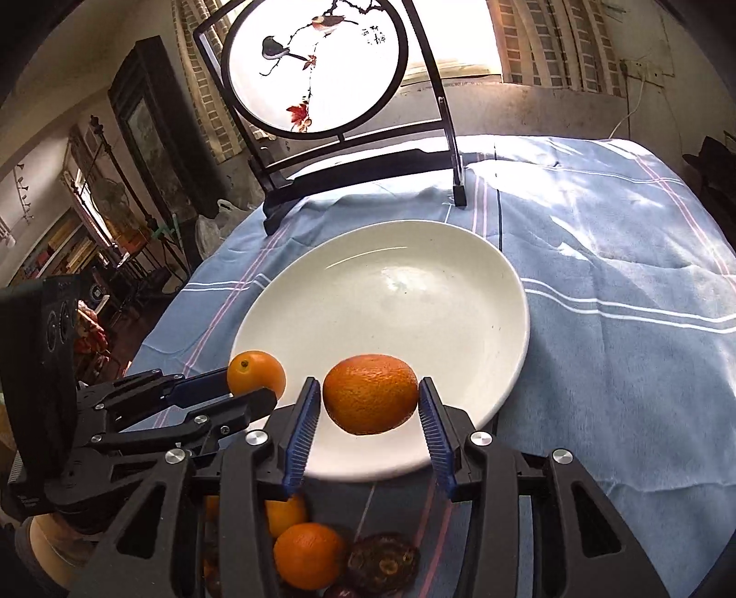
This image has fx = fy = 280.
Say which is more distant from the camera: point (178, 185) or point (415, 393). Point (178, 185)
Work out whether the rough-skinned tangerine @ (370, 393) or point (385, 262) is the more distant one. Point (385, 262)
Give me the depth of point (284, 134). About 39.1 centimeters
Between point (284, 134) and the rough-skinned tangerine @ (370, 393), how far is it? About 45.9 centimeters
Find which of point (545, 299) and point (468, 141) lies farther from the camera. Point (468, 141)
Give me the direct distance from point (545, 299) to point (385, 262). About 16.3 centimeters
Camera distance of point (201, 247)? About 113.0 centimeters
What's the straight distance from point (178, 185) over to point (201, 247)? About 55.9 centimeters
